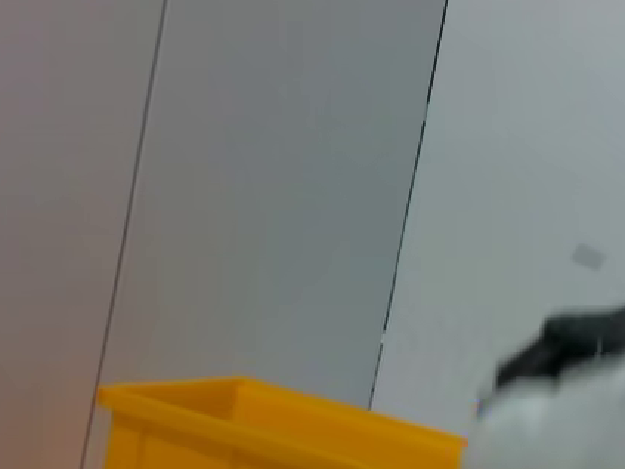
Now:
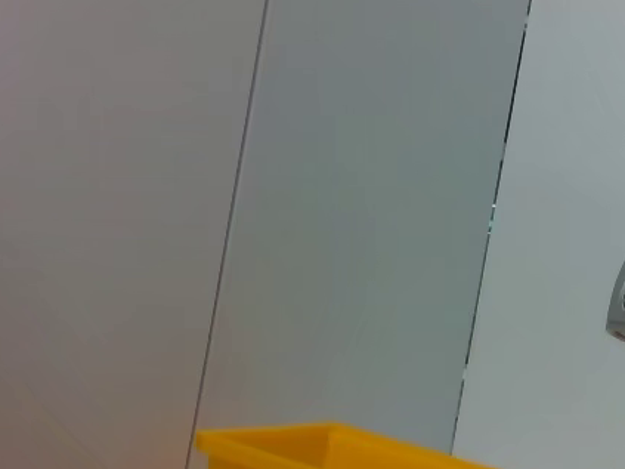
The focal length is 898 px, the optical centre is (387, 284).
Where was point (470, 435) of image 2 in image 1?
[388, 397]
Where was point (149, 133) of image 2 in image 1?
[49, 74]
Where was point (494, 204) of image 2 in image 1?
[415, 167]
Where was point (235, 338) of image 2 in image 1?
[143, 292]
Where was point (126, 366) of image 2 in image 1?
[24, 317]
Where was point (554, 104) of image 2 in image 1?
[476, 67]
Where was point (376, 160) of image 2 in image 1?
[293, 116]
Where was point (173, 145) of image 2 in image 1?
[75, 88]
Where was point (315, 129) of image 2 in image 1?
[228, 80]
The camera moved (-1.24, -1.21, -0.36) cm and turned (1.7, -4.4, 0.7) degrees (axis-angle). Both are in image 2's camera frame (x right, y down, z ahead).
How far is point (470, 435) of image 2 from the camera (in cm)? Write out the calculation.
Match in image 1: (388, 397)
Lens distortion: small
Without the rotation = (388, 397) rotated by (-1.7, 4.4, -0.7) degrees = (459, 424)
Shift in x = 459 - 470 = -11 px
Pixels from centre = 459 - 387 = 72 px
Depth = (focal length * move right - pixels from centre * move ahead) / shift = (898 * (-1.24) - 72 * (-0.36)) / (-11) = (-1113.52 - (-25.92)) / (-11) = -1087.6 / (-11) = 98.9 cm
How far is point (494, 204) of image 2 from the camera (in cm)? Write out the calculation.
Match in image 1: (415, 167)
Lens distortion: small
Without the rotation = (415, 167) rotated by (-1.7, 4.4, -0.7) degrees = (483, 193)
Shift in x = 483 - 494 = -11 px
Pixels from centre = 483 - 387 = 96 px
Depth = (focal length * move right - pixels from centre * move ahead) / shift = (898 * (-1.24) - 96 * (-0.36)) / (-11) = (-1113.52 - (-34.56)) / (-11) = -1078.96 / (-11) = 98.1 cm
